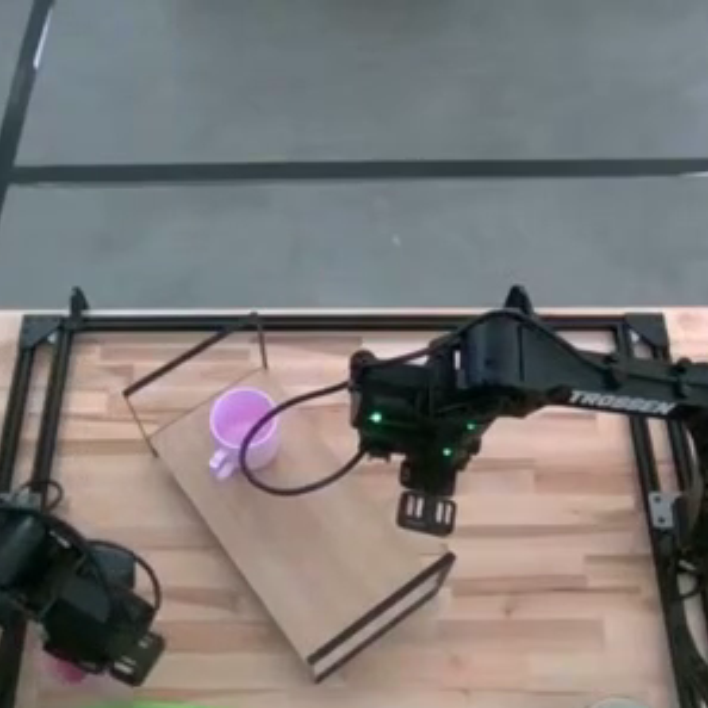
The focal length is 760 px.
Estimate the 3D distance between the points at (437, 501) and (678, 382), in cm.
24.0
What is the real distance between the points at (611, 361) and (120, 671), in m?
0.54
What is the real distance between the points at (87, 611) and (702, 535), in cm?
68.6
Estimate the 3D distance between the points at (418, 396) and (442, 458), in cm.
10.8
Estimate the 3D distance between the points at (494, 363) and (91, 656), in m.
0.51
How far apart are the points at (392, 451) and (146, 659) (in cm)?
31.5
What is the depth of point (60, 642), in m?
0.75
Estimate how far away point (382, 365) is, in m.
0.65
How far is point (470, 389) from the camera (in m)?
0.62
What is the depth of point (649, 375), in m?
0.63
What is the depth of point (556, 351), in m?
0.62
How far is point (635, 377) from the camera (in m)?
0.63
